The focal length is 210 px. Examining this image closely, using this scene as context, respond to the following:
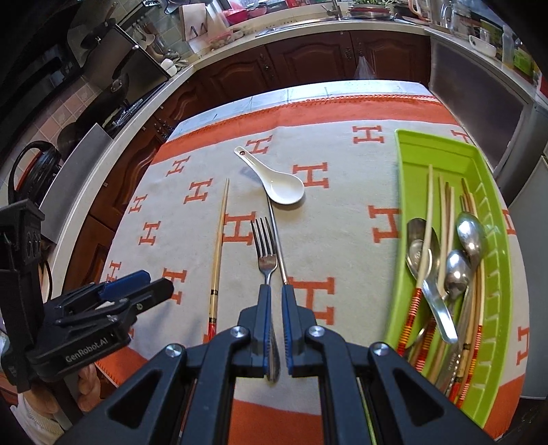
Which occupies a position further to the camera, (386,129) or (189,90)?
(189,90)

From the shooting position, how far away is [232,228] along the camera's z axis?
25.1 cm

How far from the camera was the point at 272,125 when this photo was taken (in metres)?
0.33

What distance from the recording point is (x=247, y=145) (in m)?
0.33

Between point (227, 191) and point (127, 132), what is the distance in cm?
46.3

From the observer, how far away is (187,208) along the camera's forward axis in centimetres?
29.7

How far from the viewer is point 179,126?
0.50 meters

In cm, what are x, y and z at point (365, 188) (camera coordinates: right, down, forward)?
(10.3, -5.4, 21.9)

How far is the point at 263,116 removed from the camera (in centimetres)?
35.6

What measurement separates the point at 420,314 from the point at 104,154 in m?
0.71

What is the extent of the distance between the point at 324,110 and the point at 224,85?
30.57 inches

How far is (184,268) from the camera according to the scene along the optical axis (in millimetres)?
246

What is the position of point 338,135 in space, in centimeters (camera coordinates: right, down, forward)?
(9.4, -14.7, 27.2)

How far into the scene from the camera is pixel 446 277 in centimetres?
13.6

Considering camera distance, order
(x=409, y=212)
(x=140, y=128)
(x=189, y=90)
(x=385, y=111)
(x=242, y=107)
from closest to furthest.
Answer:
(x=409, y=212)
(x=385, y=111)
(x=242, y=107)
(x=140, y=128)
(x=189, y=90)

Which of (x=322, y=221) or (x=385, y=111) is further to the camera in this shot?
(x=385, y=111)

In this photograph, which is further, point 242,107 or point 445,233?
point 242,107

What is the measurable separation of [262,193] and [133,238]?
9.91 inches

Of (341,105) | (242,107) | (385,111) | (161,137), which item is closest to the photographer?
(385,111)

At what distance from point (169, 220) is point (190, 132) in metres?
0.26

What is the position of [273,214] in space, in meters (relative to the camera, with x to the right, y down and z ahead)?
(-0.002, -0.025, 0.240)

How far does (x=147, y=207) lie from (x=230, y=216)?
0.669 ft

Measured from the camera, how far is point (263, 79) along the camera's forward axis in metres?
0.77
